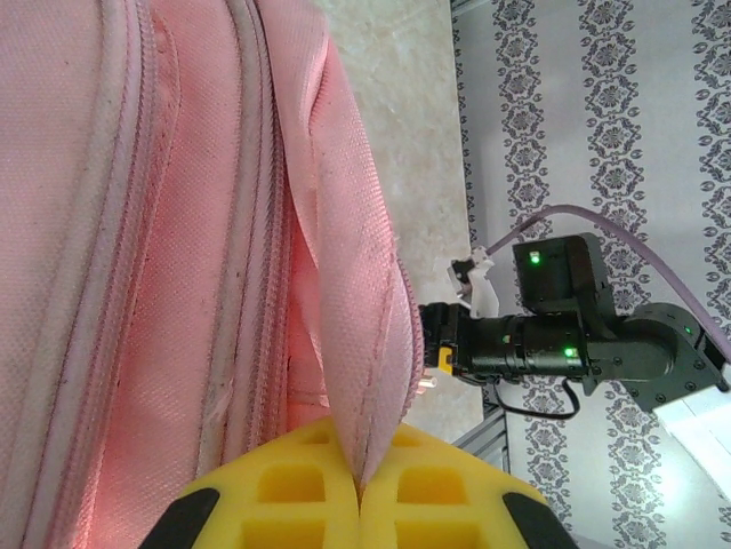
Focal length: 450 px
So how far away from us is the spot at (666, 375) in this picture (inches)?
Depth: 12.9 in.
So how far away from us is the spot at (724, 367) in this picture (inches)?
Depth: 13.1 in.
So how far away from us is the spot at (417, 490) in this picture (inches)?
Depth: 2.8 in.
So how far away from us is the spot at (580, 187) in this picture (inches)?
Depth: 27.2 in.
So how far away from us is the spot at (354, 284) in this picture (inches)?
Depth: 3.1 in.
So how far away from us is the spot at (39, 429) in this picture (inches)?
Depth: 3.3 in.
